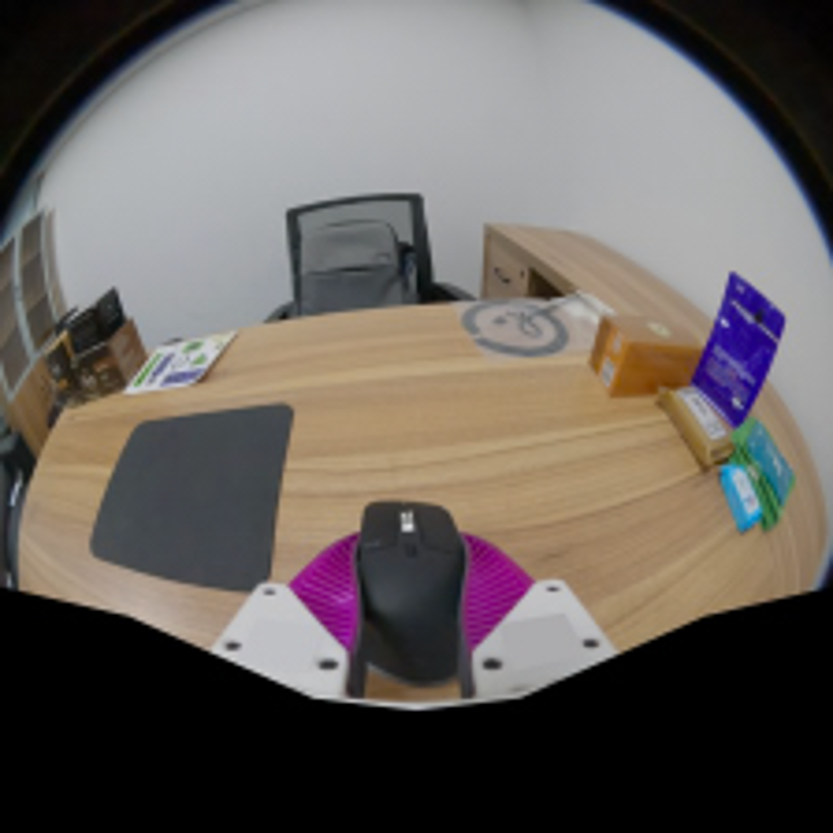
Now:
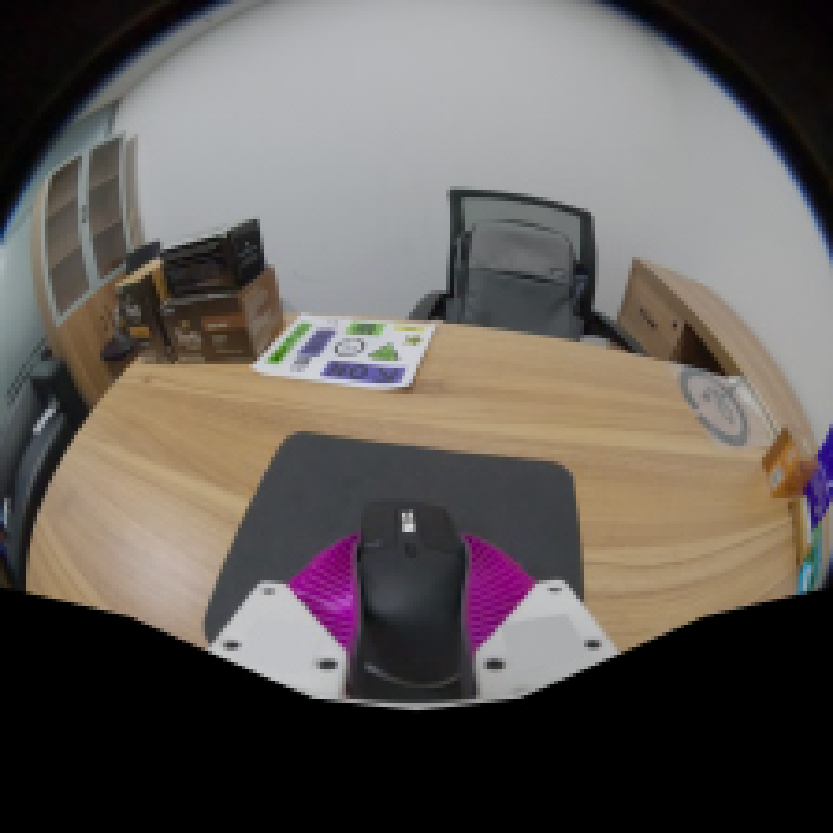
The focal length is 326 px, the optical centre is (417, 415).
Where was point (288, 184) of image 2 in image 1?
[174, 232]
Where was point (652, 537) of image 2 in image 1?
[364, 446]
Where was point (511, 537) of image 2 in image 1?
[235, 458]
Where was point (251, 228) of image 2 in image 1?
[110, 296]
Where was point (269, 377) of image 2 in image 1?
[133, 395]
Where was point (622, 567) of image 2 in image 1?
[323, 472]
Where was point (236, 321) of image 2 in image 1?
[111, 361]
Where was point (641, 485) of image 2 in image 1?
[364, 406]
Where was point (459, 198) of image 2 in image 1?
[295, 217]
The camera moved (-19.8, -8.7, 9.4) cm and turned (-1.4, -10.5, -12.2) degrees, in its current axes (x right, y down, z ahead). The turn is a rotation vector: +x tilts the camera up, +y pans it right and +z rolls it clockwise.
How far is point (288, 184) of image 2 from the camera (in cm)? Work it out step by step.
Same point in image 1: (174, 232)
Lens distortion: too large to triangulate
Depth ≈ 121.4 cm
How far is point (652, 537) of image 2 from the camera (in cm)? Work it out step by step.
Same point in image 1: (364, 446)
Lens distortion: too large to triangulate
Depth ≈ 20.6 cm
